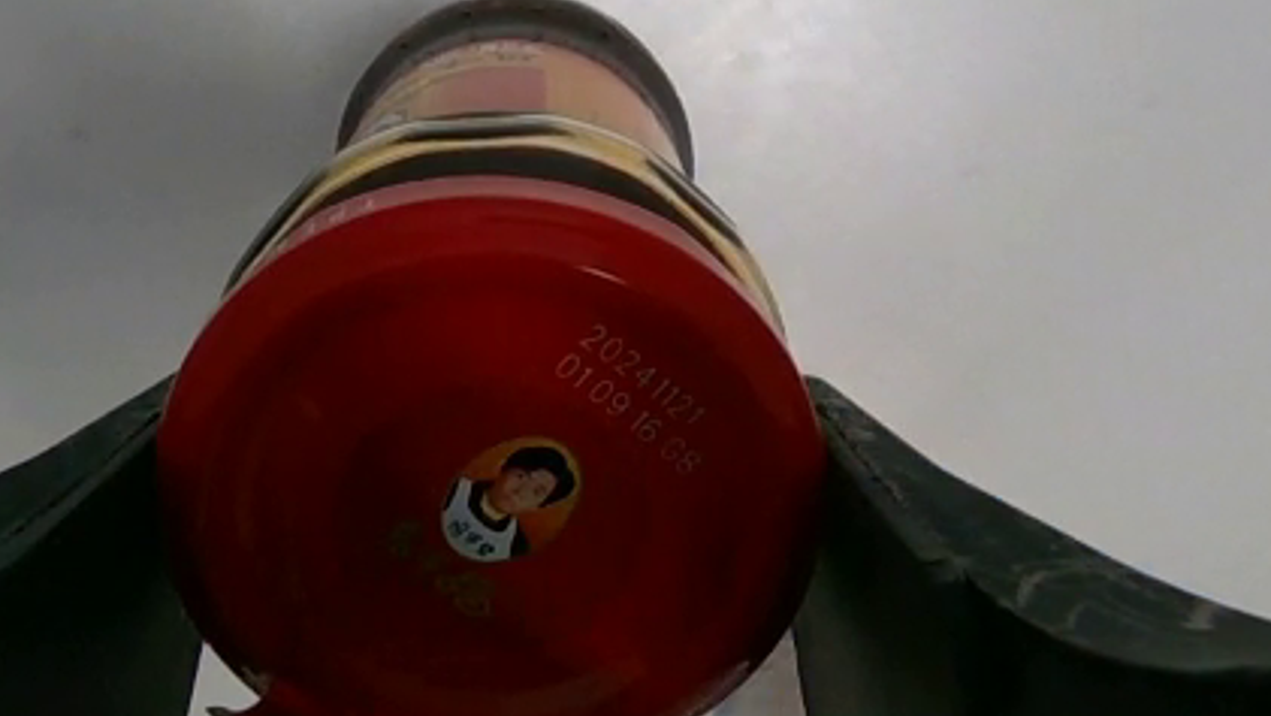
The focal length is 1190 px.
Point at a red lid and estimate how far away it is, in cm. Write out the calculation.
Pixel: (490, 448)
Edges: (161, 474), (819, 474)
Apparent size = 819 - 161 = 658 px
Real size ≈ 6.3 cm
Distance from the camera = focal length × real size / apparent size = 1190 × 6.3 / 658 = 11.4 cm
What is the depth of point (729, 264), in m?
0.12
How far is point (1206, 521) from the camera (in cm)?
35.4
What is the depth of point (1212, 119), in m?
0.31
